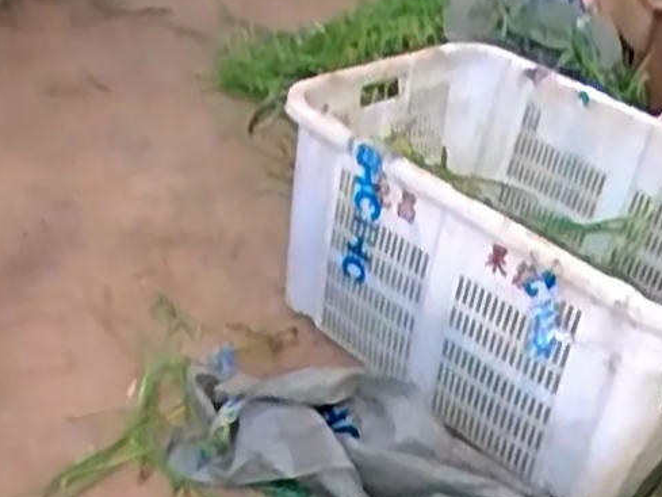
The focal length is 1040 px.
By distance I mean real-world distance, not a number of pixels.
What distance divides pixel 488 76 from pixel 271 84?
52.0 centimetres

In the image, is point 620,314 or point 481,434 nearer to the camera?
point 620,314

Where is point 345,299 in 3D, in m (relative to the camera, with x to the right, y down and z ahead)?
(0.021, 0.073, 1.481)

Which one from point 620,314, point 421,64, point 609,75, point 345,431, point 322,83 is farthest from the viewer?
point 609,75

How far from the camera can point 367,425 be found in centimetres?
126.7

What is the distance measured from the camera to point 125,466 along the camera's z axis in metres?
1.291

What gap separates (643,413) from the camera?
1.219 meters

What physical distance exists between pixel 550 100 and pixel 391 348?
46.9cm

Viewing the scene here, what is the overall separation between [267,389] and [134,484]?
0.206 meters

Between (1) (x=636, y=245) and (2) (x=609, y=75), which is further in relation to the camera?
(2) (x=609, y=75)

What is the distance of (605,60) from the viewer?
2.156 metres

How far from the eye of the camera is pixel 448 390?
1.401 m

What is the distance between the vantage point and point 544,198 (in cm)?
163.7

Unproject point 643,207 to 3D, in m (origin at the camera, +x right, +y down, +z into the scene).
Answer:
(0.471, -0.061, 1.581)

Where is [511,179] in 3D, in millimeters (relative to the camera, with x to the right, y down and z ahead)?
(295, -113, 1713)

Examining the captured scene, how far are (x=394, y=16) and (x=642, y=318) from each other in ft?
3.528

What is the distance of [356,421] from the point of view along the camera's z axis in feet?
4.204

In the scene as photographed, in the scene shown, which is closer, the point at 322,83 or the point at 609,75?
the point at 322,83

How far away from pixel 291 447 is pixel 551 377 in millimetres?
327

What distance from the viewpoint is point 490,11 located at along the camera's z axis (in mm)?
2133

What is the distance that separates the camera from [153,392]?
1.394m

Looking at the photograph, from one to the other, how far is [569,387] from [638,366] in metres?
0.103

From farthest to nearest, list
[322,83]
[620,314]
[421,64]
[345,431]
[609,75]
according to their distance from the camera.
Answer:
[609,75], [421,64], [322,83], [345,431], [620,314]
